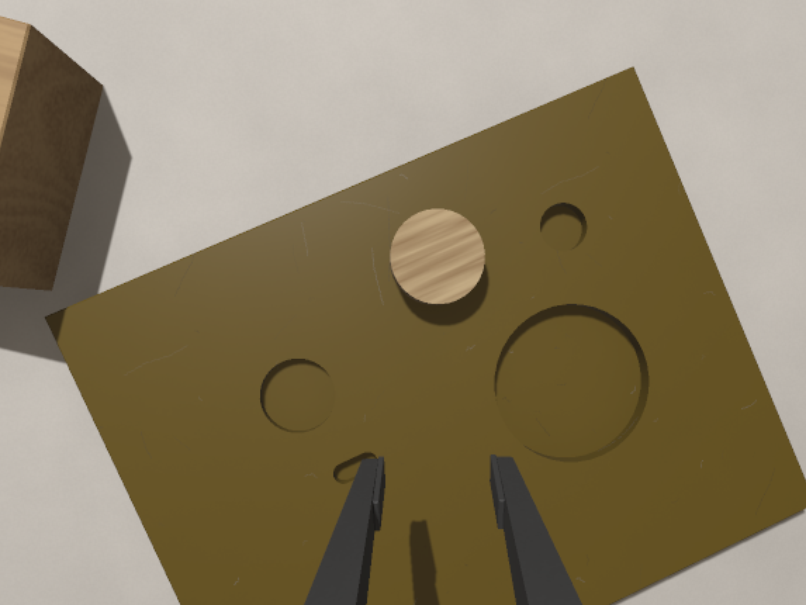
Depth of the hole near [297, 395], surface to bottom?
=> 0.3cm
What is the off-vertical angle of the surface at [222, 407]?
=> 90 degrees
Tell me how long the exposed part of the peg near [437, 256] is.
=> 1.0cm
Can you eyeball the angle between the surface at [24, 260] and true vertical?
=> 0 degrees
